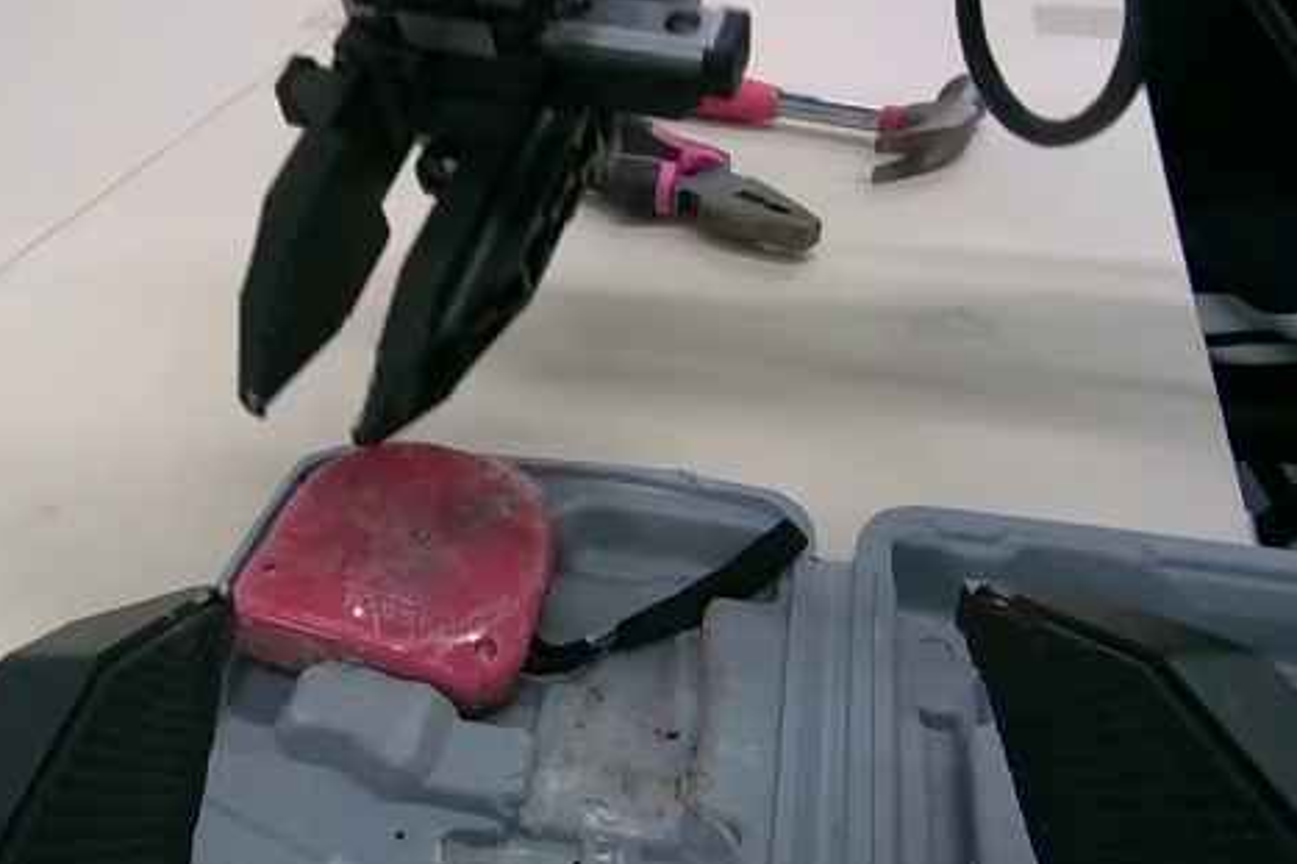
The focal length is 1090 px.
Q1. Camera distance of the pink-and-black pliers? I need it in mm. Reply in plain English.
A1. I'd estimate 376 millimeters.

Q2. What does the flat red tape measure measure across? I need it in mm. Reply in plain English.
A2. About 61 millimeters across.

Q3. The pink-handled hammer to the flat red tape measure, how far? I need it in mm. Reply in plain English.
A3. They're about 304 millimeters apart.

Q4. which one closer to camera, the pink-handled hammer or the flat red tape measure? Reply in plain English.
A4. The nearer one is the flat red tape measure.

